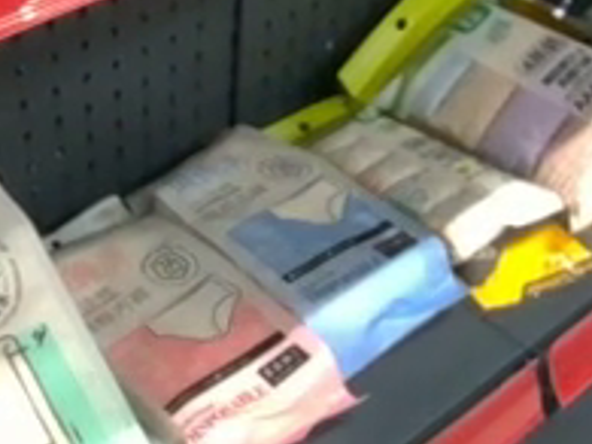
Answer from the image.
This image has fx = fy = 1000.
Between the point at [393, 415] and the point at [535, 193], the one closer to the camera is the point at [393, 415].
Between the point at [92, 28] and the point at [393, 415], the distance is 309 mm.
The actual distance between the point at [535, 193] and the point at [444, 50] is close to 151 mm.
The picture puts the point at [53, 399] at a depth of 489 mm.
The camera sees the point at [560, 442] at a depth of 1082 mm.
